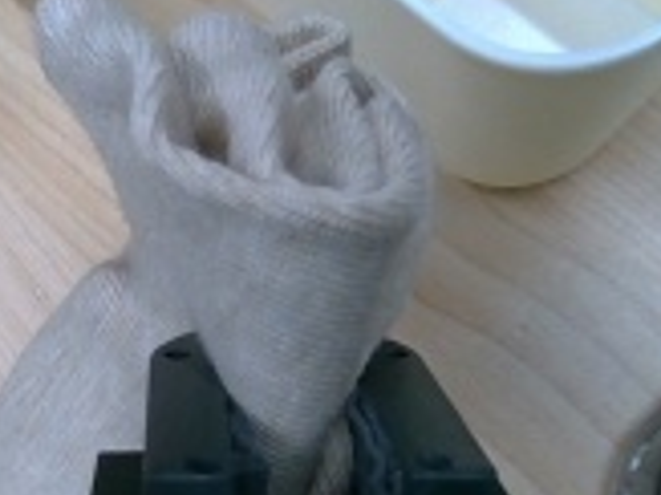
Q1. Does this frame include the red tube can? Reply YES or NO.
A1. NO

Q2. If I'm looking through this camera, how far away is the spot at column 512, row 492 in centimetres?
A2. 20.1 centimetres

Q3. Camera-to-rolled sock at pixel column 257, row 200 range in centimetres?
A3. 7.7 centimetres

